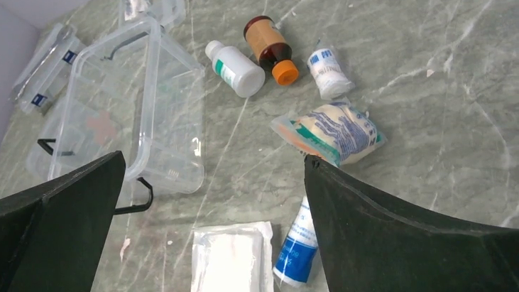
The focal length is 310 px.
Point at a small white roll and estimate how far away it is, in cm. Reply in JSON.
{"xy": [329, 72], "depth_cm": 34.0}
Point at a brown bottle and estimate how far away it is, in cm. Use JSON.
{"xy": [268, 47], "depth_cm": 38.3}
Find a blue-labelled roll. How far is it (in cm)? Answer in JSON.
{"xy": [292, 253], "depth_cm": 29.4}
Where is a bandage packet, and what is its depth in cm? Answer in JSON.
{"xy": [332, 133], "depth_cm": 29.2}
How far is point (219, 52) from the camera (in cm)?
42.3
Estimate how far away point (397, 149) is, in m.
0.31
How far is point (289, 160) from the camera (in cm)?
36.2
